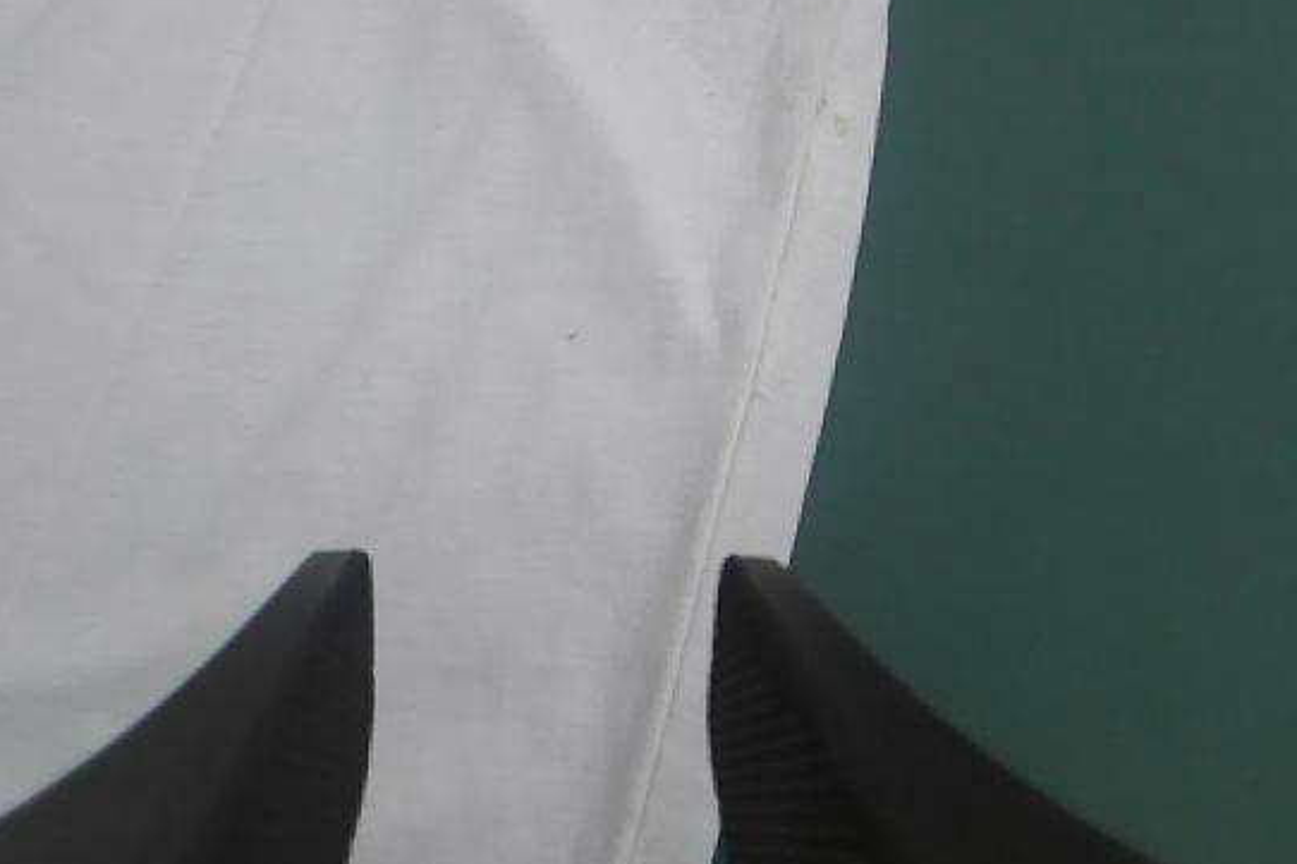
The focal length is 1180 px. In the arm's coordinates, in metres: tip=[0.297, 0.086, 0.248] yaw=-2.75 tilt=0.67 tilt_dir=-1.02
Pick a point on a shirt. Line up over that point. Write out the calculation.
Shirt: at (245, 166)
Going straight down, the gripper lands at: (609, 667)
Gap right in the picture ≈ -0.100 m
Gap up in the picture ≈ 0.131 m
Picture right, in the arm's axes = (cos(yaw), sin(yaw)) = (cos(-2.75), sin(-2.75)) = (-0.924, -0.382)
Picture up, in the arm's axes = (-sin(yaw), cos(yaw)) = (0.382, -0.924)
Move = gap right · picture right + gap up · picture up = -0.100 · (-0.924, -0.382) + 0.131 · (0.382, -0.924) = (0.142, -0.083) m
New position = tip + move = (0.297, 0.086) + (0.142, -0.083) = (0.439, 0.003) m
Distance to move = √(0.142² + (-0.083)²) = 0.164 m
Lined up already (within 0.02 m)? 0.164 ≥ 0.02, so no
